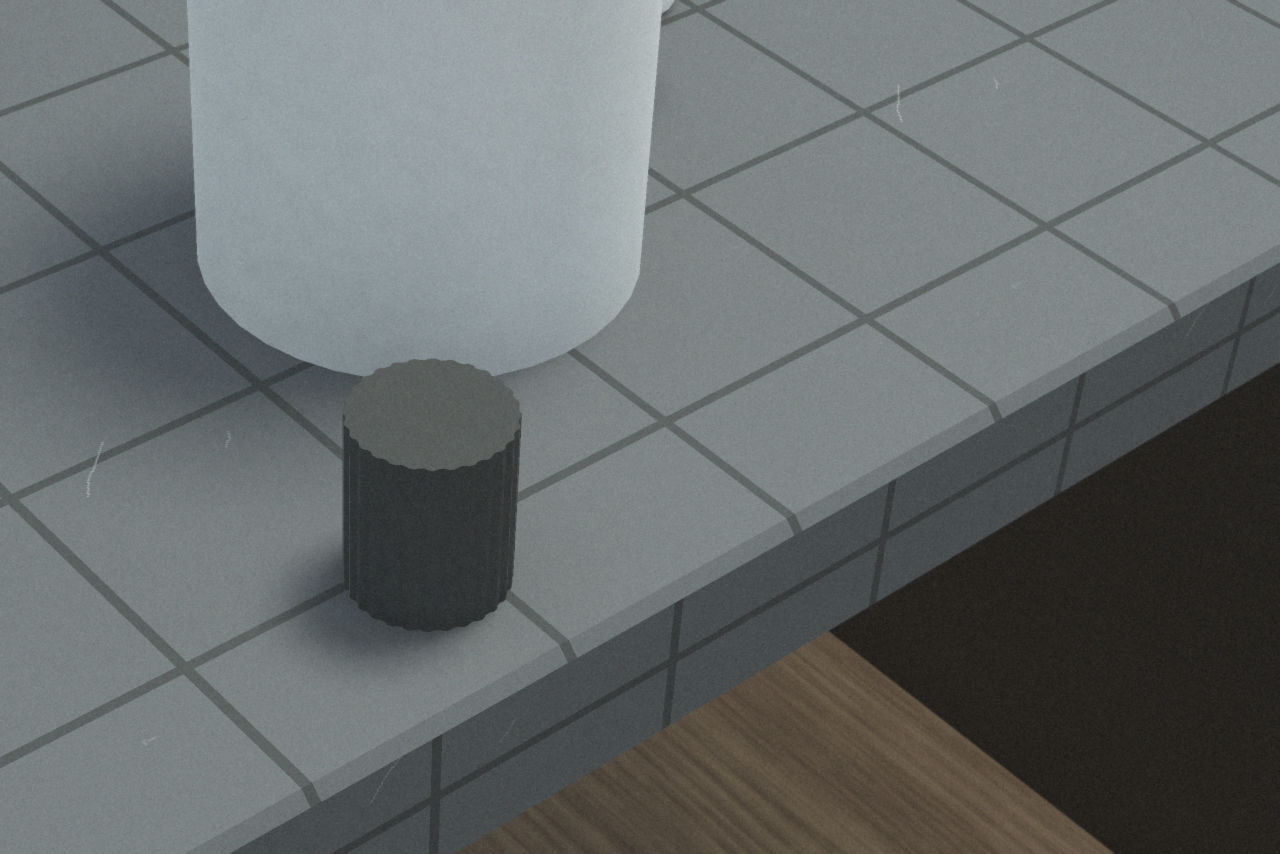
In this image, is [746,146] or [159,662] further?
[746,146]

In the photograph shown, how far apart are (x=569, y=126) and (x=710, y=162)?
3.04 inches

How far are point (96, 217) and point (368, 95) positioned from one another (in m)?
0.080

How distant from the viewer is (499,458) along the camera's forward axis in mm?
371

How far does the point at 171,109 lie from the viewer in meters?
0.483

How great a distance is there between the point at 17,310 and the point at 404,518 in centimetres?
9.7

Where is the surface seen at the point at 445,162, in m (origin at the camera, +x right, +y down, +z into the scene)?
(-0.029, -0.039, 0.403)

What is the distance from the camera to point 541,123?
404mm

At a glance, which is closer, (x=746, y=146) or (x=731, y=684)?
(x=731, y=684)

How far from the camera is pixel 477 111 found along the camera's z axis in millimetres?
398

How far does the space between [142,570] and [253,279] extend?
0.058 meters

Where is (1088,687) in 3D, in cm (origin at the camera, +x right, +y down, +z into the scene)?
(20.7, 12.0, 127.0)

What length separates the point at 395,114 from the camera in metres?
0.397

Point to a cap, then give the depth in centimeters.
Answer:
(429,493), 36.9 centimeters

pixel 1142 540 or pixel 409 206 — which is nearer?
pixel 409 206

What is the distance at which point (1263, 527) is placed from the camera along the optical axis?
114.5 cm

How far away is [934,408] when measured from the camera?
17.01 inches

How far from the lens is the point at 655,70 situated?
0.428m
